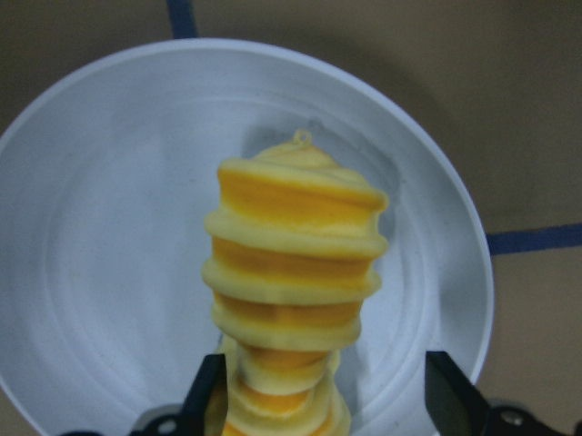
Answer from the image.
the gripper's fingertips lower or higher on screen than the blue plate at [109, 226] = lower
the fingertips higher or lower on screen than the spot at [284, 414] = higher
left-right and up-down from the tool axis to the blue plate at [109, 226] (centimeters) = left by 9 and up by 5
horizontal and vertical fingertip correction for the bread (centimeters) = left by 1 and up by 5
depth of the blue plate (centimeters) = 18
